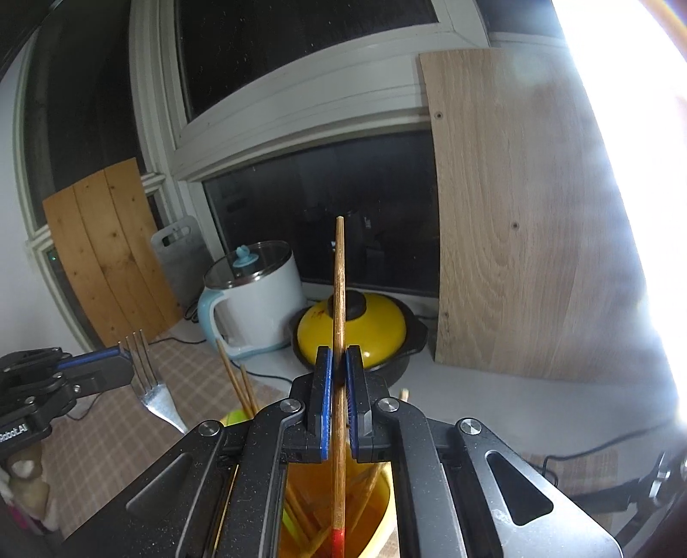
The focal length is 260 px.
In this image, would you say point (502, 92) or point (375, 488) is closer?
point (375, 488)

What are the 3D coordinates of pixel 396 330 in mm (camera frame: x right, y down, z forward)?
(71, 55, 320)

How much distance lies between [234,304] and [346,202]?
0.255 meters

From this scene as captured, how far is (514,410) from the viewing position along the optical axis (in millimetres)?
255

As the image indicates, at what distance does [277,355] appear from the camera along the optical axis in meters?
0.439

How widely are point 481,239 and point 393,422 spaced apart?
254 mm

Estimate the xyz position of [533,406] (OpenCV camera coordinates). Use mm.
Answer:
(252, 156, 246)

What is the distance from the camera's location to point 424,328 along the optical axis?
0.321m

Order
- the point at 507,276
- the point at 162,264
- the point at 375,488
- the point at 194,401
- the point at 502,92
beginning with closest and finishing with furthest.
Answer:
the point at 375,488
the point at 502,92
the point at 507,276
the point at 194,401
the point at 162,264

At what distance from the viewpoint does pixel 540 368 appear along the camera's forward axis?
0.272m

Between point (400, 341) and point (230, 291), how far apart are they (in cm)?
25.5

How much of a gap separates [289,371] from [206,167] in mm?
468

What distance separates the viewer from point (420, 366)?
36.3cm

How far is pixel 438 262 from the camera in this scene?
1.384ft

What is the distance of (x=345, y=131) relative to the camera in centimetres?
33.6

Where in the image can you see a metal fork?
(148, 386)

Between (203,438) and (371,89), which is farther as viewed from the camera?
(371,89)

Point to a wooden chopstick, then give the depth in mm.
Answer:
[339,301], 135 mm

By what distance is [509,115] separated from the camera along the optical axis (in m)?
0.186
